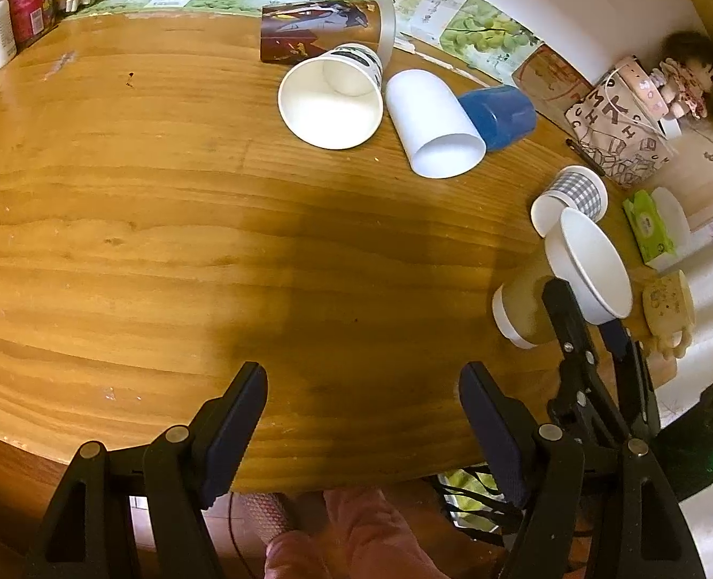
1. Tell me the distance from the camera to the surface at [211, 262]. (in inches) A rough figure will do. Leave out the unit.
7
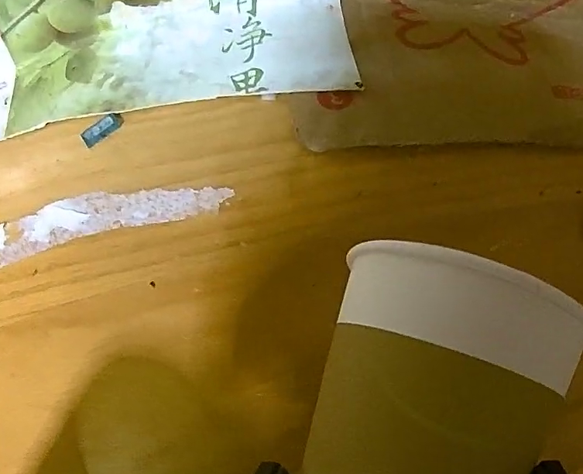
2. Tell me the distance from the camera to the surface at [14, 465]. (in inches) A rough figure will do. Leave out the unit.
5
